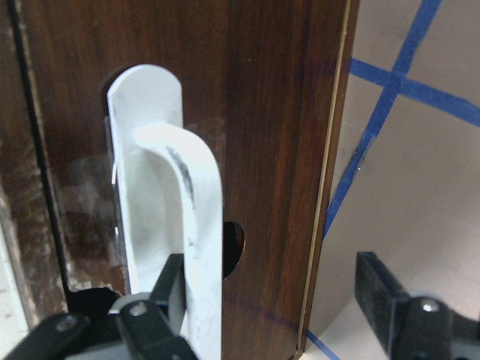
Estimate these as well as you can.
Please state the horizontal and vertical adjustment that aligns the gripper's axis with the handle at (197, 224). Use a full sentence.

To center the handle at (197, 224) on the tool axis, the gripper moves 2.7 centimeters left and 3.2 centimeters up.

